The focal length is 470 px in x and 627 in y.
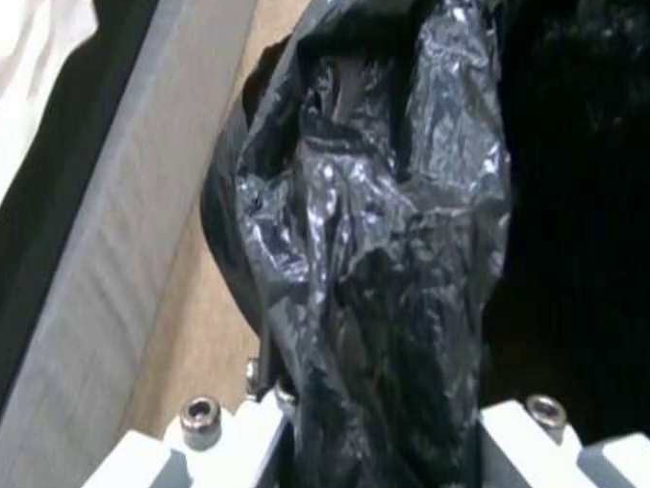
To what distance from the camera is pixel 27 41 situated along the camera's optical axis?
1.048 feet

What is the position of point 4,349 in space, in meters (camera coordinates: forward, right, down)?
(0.344, -0.247, 0.061)

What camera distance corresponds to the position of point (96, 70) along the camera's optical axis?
476mm

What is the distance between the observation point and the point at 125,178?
50.1cm

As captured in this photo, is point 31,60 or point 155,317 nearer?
point 31,60

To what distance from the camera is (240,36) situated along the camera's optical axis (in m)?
0.87

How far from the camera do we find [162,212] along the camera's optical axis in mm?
590

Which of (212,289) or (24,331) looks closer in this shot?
(24,331)

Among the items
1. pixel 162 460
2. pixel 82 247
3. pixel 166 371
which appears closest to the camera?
pixel 162 460

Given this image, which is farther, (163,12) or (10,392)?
(163,12)

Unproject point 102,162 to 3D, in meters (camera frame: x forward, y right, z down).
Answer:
(0.473, -0.228, -0.063)

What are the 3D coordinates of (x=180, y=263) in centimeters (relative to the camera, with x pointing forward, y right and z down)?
(64.3, -20.0, 2.0)

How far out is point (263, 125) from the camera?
11.4cm

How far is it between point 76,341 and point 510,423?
1.394 ft

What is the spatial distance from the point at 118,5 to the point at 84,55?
90 millimetres

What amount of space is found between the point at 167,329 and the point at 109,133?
202 millimetres

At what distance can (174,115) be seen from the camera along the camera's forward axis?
619mm

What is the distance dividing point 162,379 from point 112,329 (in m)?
0.11

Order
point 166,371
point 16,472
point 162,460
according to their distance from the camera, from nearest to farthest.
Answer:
point 162,460
point 16,472
point 166,371

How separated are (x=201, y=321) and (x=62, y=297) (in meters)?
0.21

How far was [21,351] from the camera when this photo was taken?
35.8 centimetres

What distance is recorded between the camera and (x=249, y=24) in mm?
931

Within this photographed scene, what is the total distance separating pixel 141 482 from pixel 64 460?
1.331 ft
